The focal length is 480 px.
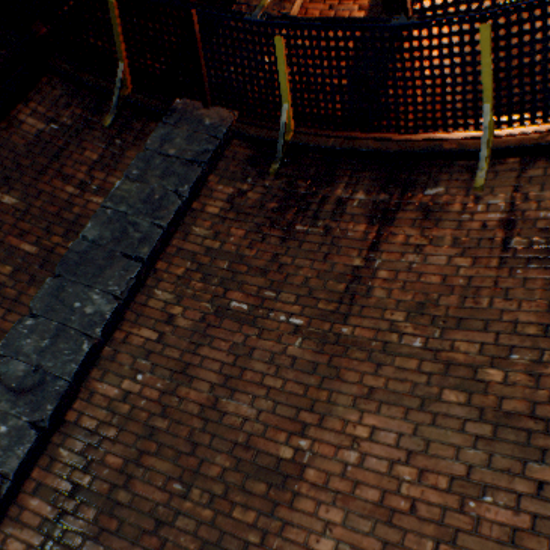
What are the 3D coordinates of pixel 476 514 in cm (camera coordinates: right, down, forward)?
(109, 131, 248)

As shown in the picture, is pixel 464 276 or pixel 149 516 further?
pixel 464 276

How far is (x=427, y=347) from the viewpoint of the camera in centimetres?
327

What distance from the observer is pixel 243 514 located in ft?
9.55

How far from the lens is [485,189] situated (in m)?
4.01

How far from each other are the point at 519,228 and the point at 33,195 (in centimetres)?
424

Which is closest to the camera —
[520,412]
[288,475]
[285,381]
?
[520,412]

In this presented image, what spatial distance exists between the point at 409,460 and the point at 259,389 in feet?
3.78

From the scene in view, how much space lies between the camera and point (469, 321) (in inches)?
129

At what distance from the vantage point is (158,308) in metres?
4.04

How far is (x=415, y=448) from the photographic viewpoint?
285 centimetres

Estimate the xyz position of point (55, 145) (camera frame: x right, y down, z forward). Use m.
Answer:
(-2.21, -1.26, 5.02)

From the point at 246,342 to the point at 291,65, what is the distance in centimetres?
249

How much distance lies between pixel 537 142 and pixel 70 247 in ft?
12.8

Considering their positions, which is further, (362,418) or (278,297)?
(278,297)

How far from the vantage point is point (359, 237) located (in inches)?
162

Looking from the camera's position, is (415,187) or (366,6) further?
(366,6)

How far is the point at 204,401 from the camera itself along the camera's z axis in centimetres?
348

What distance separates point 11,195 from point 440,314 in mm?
3995

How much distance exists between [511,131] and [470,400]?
2.38m

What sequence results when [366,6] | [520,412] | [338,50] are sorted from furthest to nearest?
[366,6], [338,50], [520,412]

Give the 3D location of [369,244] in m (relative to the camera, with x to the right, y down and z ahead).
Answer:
(0.78, -0.22, 4.04)

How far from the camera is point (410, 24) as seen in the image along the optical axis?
3760 mm
